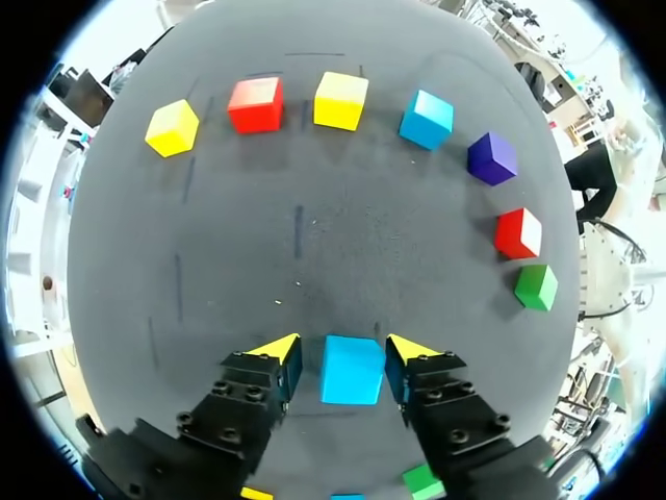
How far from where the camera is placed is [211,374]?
4.45 inches

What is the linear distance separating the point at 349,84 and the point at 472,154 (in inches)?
4.46

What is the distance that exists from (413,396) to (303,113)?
0.596 ft

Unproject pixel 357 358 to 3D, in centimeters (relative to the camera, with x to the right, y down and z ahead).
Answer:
(0.7, 5.0, 9.8)

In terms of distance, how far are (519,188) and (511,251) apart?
82 mm

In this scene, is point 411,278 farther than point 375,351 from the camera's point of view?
Yes

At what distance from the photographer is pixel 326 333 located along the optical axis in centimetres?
12.6

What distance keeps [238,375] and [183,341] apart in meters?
0.085

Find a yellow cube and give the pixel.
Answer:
[173, 127]

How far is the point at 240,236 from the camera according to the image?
0.409 ft

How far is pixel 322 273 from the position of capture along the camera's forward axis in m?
0.129

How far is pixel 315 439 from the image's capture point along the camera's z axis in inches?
4.60

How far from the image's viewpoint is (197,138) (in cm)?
12.6

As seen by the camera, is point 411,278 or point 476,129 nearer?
point 411,278

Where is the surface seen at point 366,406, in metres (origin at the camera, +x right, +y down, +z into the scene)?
(0.017, 0.105, 0.124)

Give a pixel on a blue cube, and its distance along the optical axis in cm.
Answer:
(351, 369), 9.7 cm

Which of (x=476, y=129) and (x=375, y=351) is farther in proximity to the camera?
(x=476, y=129)

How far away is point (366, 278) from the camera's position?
0.434 ft

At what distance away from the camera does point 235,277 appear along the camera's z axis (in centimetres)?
12.2
